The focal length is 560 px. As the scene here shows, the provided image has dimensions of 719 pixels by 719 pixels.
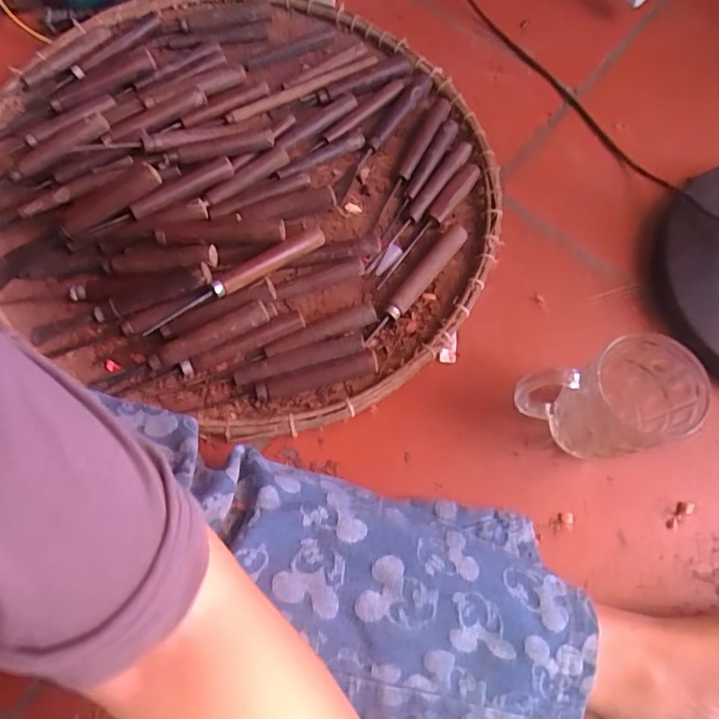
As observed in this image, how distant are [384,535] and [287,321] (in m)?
0.21

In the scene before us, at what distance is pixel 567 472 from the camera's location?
1.603 feet

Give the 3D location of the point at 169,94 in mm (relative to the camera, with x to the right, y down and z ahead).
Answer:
(-196, -273, 565)

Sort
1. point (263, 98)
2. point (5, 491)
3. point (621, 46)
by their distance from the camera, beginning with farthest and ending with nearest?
point (621, 46) → point (263, 98) → point (5, 491)

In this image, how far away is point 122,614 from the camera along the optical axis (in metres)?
0.19

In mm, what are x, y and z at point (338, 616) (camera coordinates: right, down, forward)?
(-13, 163, 363)

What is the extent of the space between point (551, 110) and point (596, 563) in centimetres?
47.7

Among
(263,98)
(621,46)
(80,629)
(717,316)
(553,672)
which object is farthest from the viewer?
(621,46)

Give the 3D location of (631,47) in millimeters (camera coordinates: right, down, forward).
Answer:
(323, -371, 661)

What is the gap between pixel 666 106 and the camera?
0.73 meters

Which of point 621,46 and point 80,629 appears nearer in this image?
point 80,629

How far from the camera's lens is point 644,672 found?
38.5 cm

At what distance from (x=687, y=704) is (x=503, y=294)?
342 millimetres

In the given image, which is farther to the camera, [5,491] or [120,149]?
[120,149]

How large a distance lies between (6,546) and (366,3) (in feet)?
2.20

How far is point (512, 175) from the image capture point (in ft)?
1.94

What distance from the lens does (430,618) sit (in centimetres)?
37.2

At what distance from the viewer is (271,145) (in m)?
0.56

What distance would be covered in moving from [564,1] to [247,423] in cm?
59.7

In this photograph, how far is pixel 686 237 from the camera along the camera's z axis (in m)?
0.53

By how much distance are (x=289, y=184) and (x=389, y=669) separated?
0.43 meters

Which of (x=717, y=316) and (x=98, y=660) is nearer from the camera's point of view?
(x=98, y=660)

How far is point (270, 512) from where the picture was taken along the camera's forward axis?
0.36 meters
